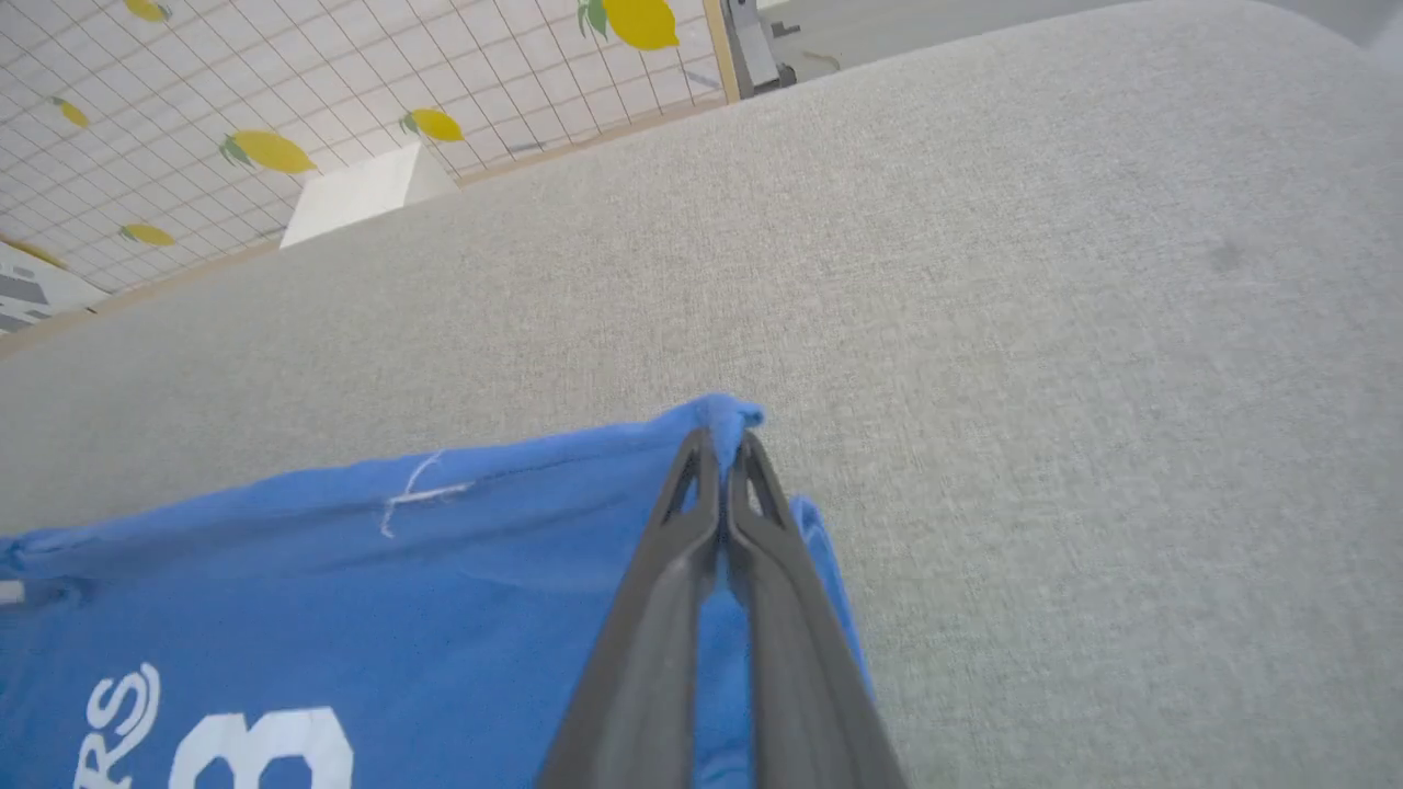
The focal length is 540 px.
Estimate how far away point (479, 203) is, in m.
0.33
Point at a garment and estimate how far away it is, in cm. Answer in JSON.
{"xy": [338, 617], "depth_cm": 19.1}
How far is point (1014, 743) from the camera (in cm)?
14.0
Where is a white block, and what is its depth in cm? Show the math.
Pixel: (397, 179)
Opposite edges: (294, 213), (441, 165)
Apparent size = sqrt((441 - 294)^2 + (213 - 165)^2) = 155 px
Actual size: about 23.8 cm
Depth = focal length * actual size / apparent size = 540 * 23.8 / 155 = 82.9 cm
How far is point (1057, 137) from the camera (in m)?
0.23
